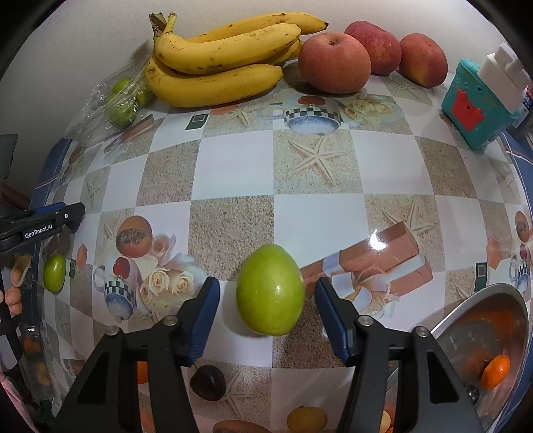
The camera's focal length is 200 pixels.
Query: Not the length, the width: how wide is the larger green fruit @ (270, 293)? Measure in centimeters. Just the number.
Result: 3.6
Query: What's the range from the camera to the larger green fruit @ (270, 293)? Measure in centimeters. Just the number.
Result: 9.8
